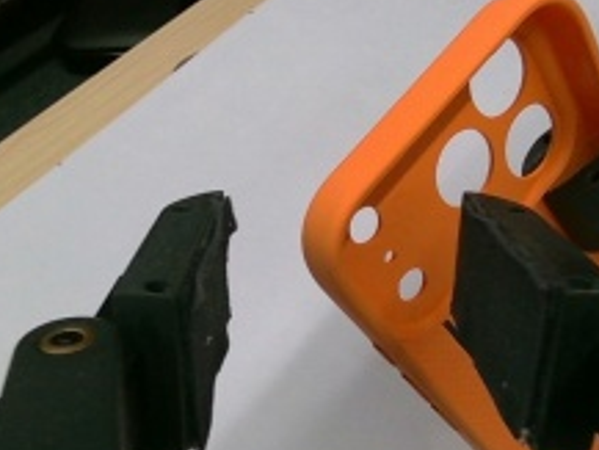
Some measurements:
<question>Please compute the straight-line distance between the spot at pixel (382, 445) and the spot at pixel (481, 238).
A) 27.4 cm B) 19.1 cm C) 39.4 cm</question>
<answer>B</answer>
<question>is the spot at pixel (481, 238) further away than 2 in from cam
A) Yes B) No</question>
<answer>A</answer>
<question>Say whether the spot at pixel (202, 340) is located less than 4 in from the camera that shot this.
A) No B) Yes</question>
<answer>B</answer>
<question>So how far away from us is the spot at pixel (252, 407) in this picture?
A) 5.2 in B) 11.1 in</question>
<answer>B</answer>
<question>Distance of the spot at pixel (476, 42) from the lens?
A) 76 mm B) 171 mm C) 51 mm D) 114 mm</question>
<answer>D</answer>
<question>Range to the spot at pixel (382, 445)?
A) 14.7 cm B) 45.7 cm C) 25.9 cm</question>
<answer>C</answer>
